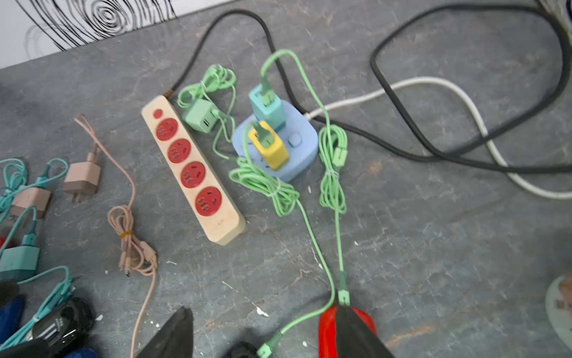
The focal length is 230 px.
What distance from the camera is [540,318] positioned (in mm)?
240

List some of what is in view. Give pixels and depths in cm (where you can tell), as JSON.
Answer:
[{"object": "yellow charger", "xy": [270, 146], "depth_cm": 25.3}, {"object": "green cable", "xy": [334, 180]}, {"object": "teal charger", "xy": [264, 108], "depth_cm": 27.3}, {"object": "red electric shaver", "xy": [328, 342], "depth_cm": 22.5}]

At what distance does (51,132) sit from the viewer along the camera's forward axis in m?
0.412

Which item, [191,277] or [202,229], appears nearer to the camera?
[191,277]

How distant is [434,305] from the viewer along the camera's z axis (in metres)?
0.252

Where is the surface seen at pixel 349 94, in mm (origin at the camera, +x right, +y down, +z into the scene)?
(90, -115, 355)

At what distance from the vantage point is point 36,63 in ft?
1.630

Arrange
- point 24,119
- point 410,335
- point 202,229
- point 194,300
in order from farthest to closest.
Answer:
point 24,119 → point 202,229 → point 194,300 → point 410,335

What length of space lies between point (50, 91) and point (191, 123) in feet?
1.292

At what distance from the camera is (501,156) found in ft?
0.972

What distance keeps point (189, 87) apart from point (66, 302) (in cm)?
32.6

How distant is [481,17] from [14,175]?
2.564 ft

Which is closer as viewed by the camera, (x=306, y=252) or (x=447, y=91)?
(x=306, y=252)

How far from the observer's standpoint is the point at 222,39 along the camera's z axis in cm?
43.3

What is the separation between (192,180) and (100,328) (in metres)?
0.218

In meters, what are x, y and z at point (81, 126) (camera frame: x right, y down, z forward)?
(-0.388, -0.092, 0.407)

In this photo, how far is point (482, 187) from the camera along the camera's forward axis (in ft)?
0.942

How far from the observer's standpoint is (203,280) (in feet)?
0.937
